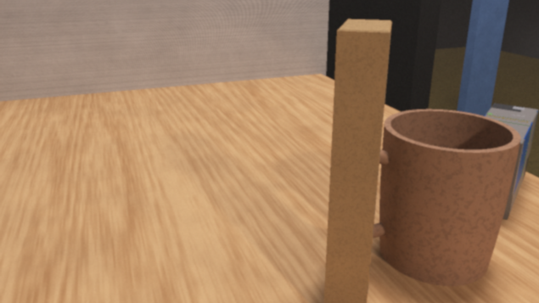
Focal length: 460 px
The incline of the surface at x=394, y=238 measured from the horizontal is 85°.
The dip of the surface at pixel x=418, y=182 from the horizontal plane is 89°.
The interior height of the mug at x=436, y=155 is 10.2 cm.
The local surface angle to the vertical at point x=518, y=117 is 90°.
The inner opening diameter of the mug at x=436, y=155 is 8.3 cm.
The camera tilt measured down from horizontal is 22°.
